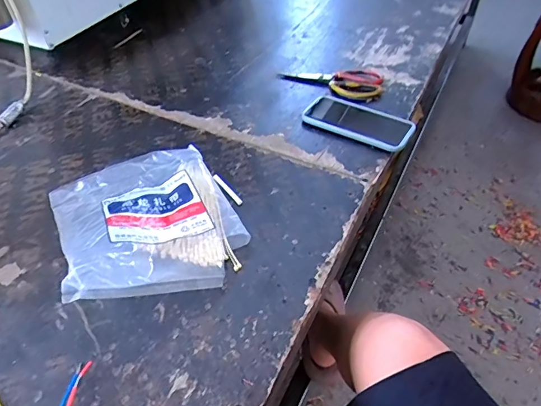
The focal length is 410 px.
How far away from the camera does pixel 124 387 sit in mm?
378

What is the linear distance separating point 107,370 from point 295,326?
0.607ft

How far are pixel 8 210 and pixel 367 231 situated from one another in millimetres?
763

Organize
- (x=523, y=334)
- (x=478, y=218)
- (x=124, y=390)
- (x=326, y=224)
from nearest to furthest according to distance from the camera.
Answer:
(x=124, y=390) → (x=326, y=224) → (x=523, y=334) → (x=478, y=218)

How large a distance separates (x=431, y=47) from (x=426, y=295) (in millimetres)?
597

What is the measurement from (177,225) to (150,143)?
0.649 feet

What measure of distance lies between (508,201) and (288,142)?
91.3 cm

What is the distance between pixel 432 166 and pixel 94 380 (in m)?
1.225

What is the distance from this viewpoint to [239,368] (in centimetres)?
38.9

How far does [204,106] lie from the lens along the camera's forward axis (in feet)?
2.295

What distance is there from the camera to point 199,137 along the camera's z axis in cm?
63.7

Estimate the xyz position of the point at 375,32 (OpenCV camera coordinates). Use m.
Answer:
(0.236, -0.382, 0.925)

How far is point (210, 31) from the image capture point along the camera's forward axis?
3.060 feet

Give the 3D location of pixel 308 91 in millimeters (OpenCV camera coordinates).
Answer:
(70, -204, 751)

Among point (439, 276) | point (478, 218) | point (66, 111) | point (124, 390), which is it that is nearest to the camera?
point (124, 390)

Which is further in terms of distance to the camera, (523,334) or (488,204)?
(488,204)

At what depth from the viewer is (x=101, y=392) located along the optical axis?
37.5 centimetres

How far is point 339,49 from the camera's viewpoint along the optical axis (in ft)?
2.866

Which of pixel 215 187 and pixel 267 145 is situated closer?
pixel 215 187

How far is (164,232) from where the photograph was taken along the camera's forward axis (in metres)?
0.478

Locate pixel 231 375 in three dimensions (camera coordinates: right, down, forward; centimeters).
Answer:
(-3.6, 16.1, 38.3)

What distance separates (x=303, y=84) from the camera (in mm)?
761
